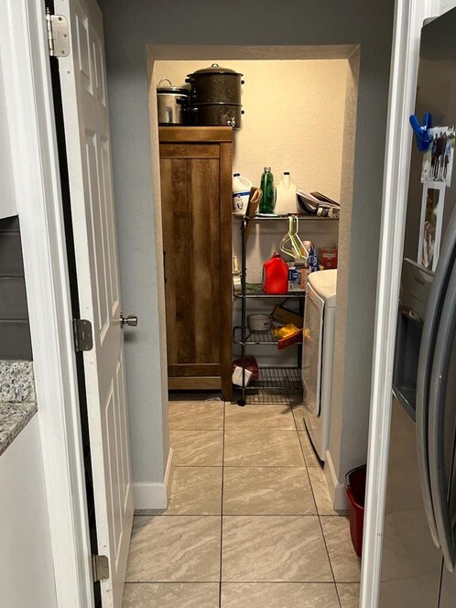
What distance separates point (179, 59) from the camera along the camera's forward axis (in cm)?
237

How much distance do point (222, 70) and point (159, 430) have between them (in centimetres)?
209

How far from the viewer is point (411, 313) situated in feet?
4.07

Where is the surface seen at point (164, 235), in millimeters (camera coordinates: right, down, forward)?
(-382, -407, 3484)

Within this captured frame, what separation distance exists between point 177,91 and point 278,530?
2.39 meters

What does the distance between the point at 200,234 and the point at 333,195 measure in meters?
1.04

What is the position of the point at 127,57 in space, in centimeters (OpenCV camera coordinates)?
(-37, -90, 217)

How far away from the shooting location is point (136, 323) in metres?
2.30

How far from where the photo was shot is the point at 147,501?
2520 mm

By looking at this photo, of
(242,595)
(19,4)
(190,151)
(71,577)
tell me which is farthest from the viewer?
(190,151)

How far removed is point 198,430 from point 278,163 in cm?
185

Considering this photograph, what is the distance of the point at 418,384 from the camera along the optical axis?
3.34 feet

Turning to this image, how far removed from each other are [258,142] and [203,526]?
2.52 m

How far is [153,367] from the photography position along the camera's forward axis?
2430 millimetres

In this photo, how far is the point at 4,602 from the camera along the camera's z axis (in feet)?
3.88

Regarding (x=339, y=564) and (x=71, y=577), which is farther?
(x=339, y=564)

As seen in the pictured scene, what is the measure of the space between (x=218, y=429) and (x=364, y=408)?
3.70 feet

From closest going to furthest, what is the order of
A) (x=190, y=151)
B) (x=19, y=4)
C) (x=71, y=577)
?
(x=19, y=4) < (x=71, y=577) < (x=190, y=151)

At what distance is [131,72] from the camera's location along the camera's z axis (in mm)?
2183

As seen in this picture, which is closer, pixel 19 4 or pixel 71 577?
pixel 19 4

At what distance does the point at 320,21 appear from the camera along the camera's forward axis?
2148 millimetres

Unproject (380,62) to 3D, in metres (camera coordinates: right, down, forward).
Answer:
(0.56, -0.88, 2.16)

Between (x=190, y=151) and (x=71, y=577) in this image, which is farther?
(x=190, y=151)
